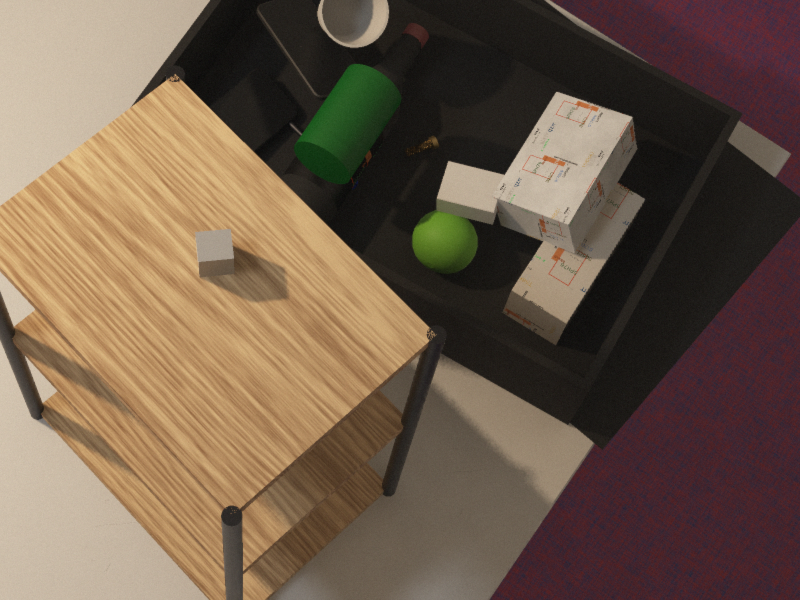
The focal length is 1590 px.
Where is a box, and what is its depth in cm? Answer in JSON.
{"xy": [565, 171], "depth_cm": 179.7}
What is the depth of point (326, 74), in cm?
185.6
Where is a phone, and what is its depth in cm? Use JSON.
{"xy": [306, 44], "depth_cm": 187.2}
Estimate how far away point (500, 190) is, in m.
1.80
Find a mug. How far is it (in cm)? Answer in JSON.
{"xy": [348, 124], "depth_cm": 173.5}
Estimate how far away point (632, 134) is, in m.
1.83
